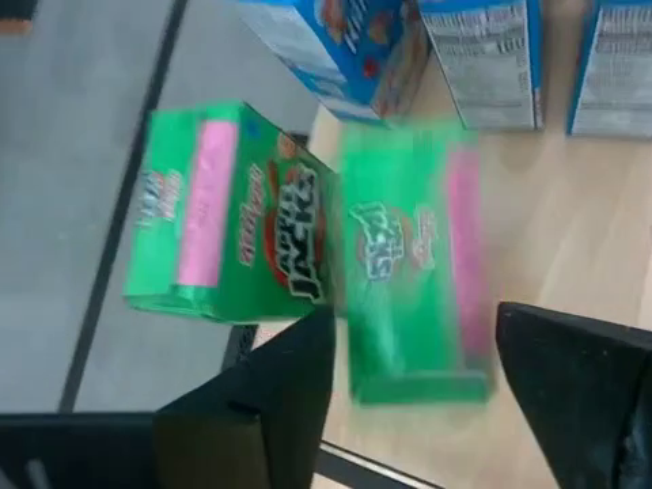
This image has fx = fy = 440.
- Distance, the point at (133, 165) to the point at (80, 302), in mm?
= 576
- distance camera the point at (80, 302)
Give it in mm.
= 1813
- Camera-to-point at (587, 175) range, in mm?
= 212
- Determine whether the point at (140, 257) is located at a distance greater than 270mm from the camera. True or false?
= false
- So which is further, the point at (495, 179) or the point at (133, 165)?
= point at (133, 165)
